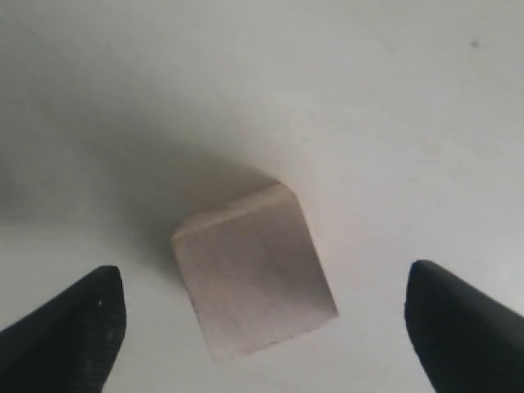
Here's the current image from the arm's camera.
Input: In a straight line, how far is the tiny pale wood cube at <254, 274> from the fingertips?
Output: 0.8 centimeters
